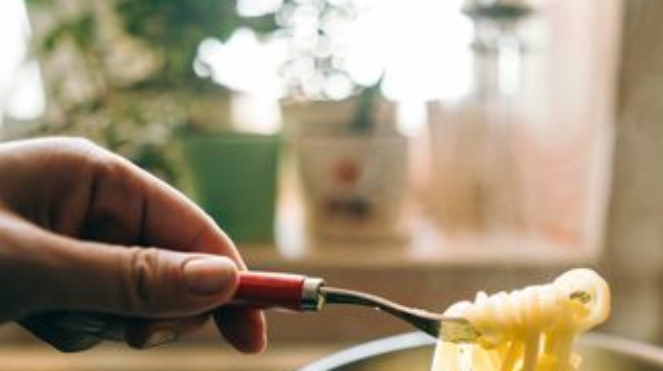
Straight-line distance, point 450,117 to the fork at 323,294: 37.2 cm.
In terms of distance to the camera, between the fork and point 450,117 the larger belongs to point 450,117.
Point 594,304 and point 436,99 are 34.6 cm apart.
